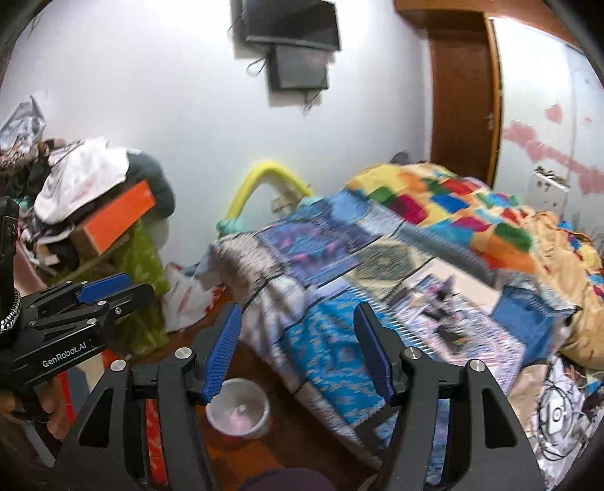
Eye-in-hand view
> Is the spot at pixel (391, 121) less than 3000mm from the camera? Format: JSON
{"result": true}
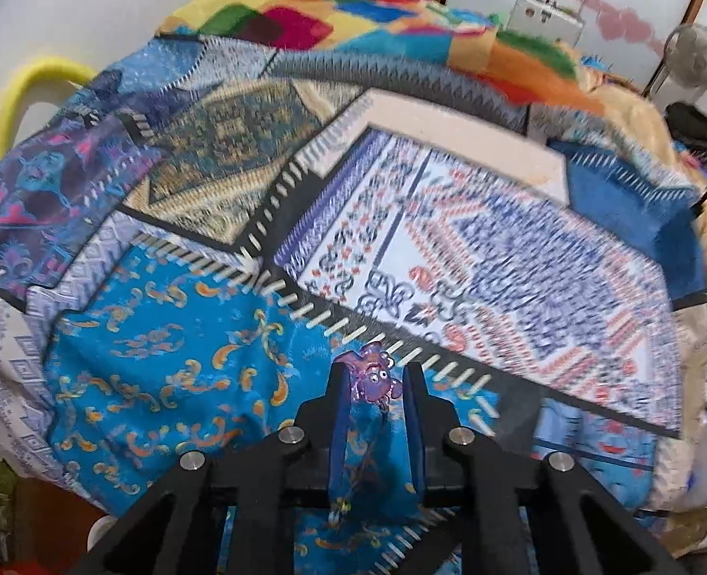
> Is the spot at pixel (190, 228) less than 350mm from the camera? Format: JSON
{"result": true}
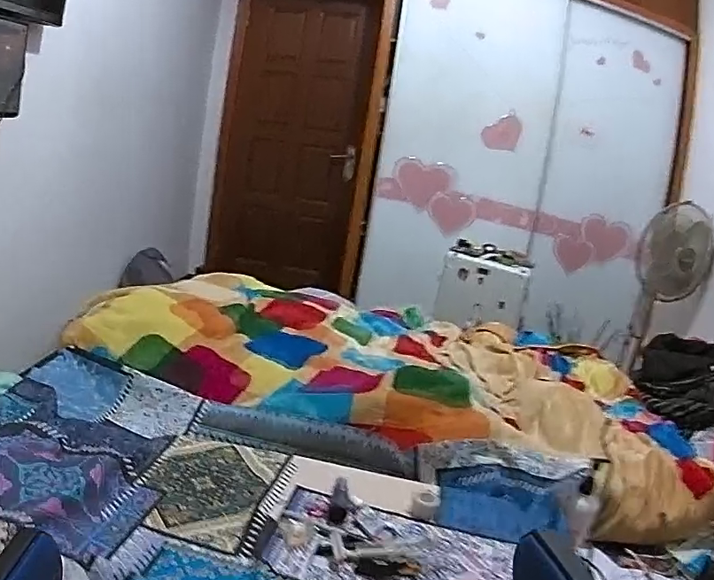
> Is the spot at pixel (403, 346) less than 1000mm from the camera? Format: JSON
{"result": false}
